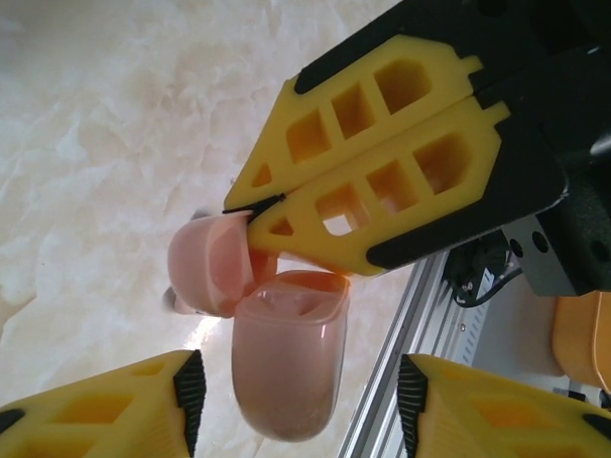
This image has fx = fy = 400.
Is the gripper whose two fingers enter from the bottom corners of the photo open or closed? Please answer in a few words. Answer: It is open
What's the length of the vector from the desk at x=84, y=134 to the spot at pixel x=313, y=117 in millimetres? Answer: 173
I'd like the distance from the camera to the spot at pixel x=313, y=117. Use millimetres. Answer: 94
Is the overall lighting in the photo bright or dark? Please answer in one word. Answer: Bright
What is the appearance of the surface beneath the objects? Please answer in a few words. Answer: Pale, marble-patterned tabletop
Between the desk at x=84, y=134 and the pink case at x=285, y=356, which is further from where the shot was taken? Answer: desk
